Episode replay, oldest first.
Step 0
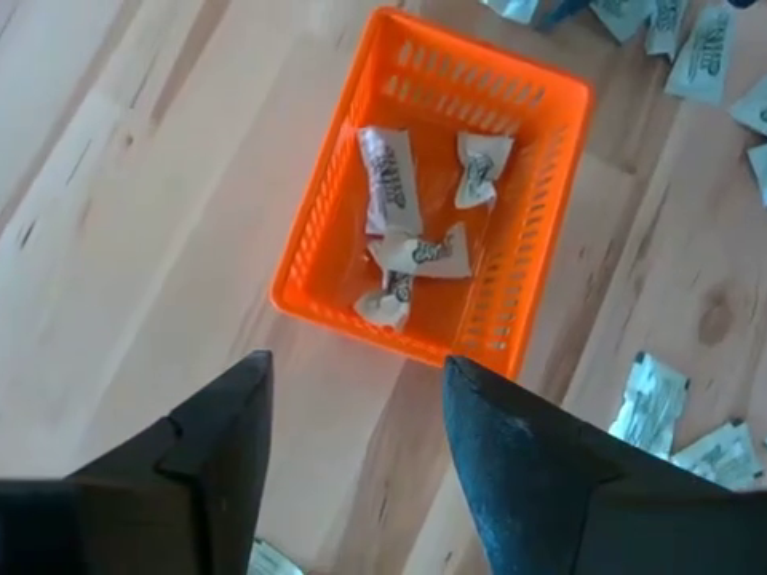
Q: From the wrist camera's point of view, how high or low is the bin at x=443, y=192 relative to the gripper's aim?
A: Up 0.9 cm.
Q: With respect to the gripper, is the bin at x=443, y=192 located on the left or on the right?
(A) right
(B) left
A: (A) right
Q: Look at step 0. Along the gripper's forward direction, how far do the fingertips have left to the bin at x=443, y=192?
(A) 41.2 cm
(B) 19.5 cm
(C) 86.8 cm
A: (B) 19.5 cm
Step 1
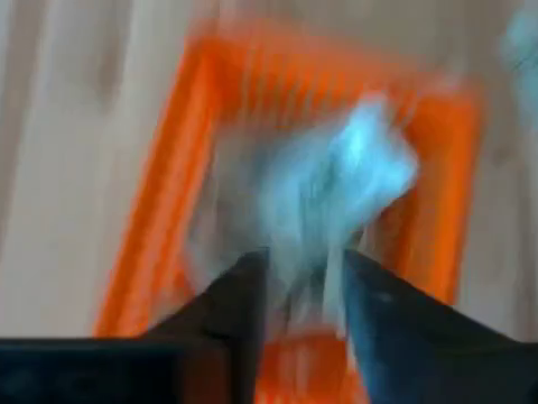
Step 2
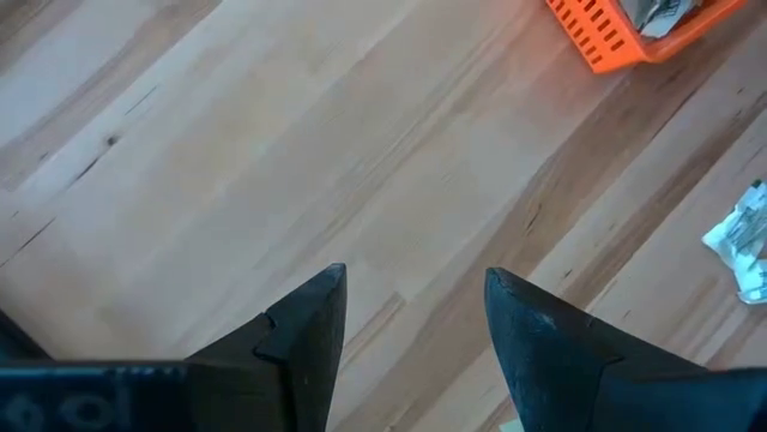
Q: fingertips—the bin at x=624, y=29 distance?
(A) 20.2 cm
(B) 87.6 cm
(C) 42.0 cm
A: (A) 20.2 cm
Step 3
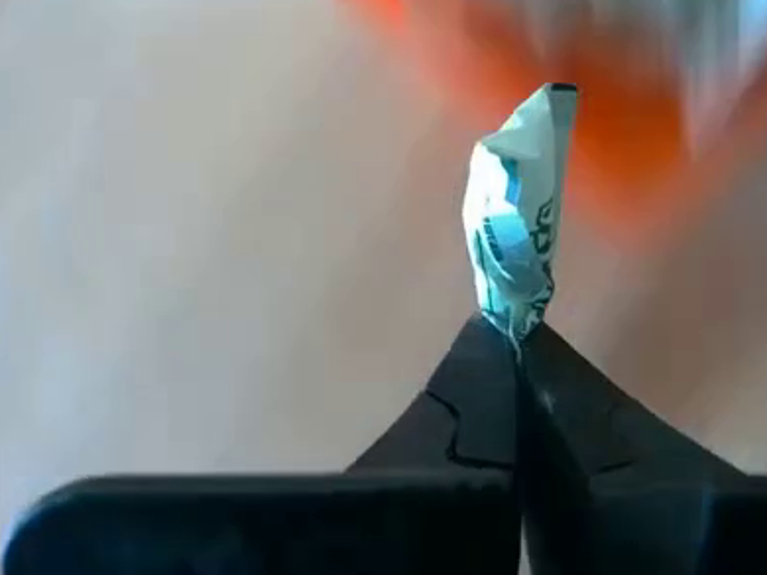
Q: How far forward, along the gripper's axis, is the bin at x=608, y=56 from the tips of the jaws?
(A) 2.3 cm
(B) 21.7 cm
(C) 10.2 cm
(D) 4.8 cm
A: (C) 10.2 cm
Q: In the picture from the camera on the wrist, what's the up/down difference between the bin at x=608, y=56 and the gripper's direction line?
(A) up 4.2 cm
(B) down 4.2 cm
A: (A) up 4.2 cm
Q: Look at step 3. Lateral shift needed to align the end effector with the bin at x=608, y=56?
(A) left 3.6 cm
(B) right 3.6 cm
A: (B) right 3.6 cm
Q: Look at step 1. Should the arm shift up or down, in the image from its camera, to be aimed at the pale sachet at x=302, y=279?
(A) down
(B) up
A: (A) down
